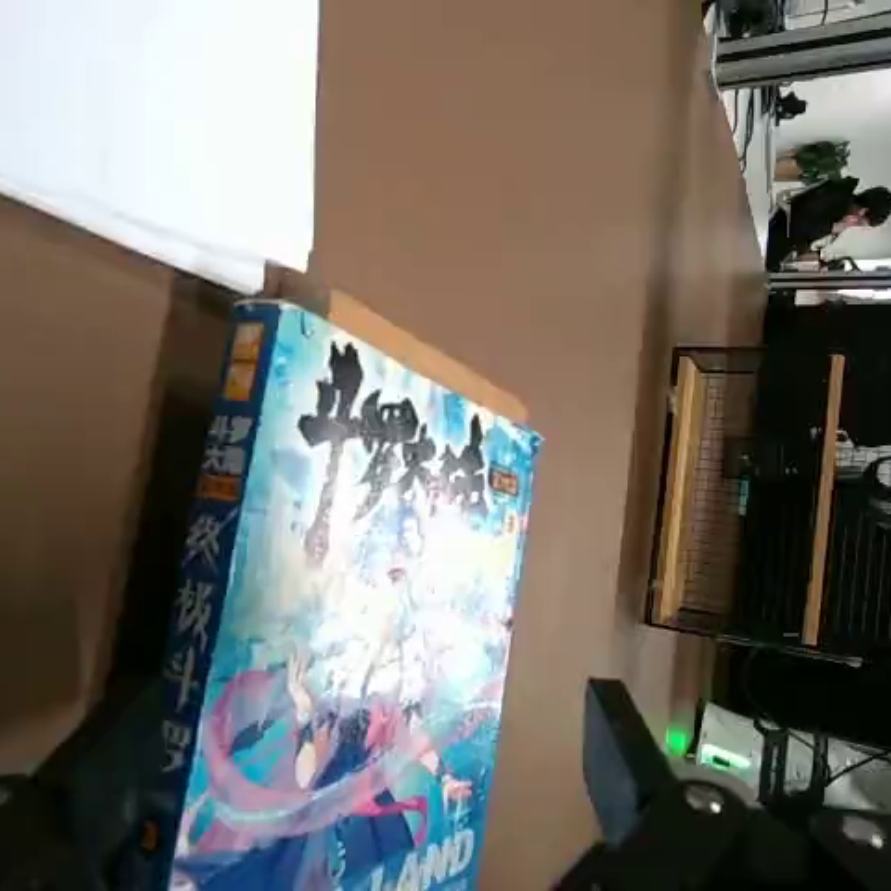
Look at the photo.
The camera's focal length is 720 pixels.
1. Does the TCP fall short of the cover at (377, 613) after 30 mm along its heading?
Yes
